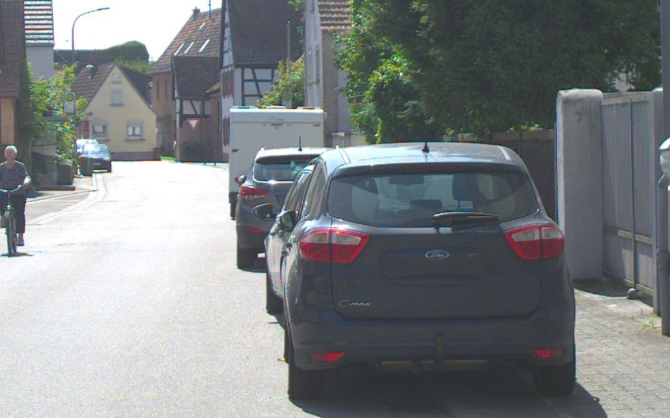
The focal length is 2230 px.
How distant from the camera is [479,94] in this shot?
2736 centimetres

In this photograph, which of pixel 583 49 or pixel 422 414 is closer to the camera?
pixel 422 414

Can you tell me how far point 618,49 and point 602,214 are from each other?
3744mm

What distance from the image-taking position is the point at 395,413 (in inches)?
527

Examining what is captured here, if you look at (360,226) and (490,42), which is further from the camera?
(490,42)

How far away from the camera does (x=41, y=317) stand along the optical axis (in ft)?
68.3

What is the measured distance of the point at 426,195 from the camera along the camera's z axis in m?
13.4

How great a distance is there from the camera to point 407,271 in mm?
13327

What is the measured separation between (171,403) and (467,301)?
1.96 m

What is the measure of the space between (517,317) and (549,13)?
45.4ft

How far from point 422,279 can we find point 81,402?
88.9 inches

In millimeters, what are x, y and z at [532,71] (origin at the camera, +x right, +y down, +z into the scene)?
(2316, -1607, 26210)

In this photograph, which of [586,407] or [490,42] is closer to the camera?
[586,407]

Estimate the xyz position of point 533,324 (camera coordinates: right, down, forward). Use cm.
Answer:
(118, 69, 1338)

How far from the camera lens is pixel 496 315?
13351 mm

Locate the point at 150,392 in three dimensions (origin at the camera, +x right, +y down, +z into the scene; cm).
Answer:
(-118, 117, 1425)

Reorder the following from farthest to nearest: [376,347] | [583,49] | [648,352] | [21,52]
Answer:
1. [21,52]
2. [583,49]
3. [648,352]
4. [376,347]

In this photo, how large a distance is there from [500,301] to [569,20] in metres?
13.2

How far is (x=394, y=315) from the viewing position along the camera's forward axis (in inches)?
526

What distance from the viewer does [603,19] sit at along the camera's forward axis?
86.2 feet

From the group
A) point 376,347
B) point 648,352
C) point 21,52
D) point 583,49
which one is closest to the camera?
point 376,347

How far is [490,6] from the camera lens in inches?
1071

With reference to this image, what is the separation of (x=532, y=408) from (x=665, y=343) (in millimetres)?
3525
